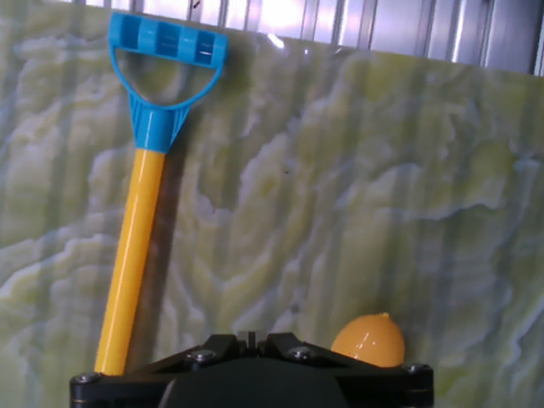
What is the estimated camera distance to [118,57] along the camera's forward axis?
0.349 m

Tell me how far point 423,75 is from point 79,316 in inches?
11.51

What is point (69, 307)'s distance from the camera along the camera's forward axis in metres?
0.359

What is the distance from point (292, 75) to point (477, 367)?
243 mm

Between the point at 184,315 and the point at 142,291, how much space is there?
3.4cm

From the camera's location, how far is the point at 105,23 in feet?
1.141

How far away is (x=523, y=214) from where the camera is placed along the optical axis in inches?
14.25

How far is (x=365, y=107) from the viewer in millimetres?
355

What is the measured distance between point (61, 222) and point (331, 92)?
0.208 m

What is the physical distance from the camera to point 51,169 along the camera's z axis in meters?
0.353

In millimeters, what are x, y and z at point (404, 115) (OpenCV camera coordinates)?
(91, -62, 356)

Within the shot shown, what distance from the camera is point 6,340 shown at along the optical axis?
1.179ft

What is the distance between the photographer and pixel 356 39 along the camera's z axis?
0.354 m

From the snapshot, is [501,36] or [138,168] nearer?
[138,168]

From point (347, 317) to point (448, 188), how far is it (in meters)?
0.115

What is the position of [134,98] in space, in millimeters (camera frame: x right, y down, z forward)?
(-90, -70, 334)

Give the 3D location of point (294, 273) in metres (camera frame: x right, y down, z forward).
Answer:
(0.016, 0.049, 0.361)

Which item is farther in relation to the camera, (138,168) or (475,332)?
(475,332)

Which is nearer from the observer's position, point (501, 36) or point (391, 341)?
point (391, 341)

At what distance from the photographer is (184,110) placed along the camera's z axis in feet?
1.111

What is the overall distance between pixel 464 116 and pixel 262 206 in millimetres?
153
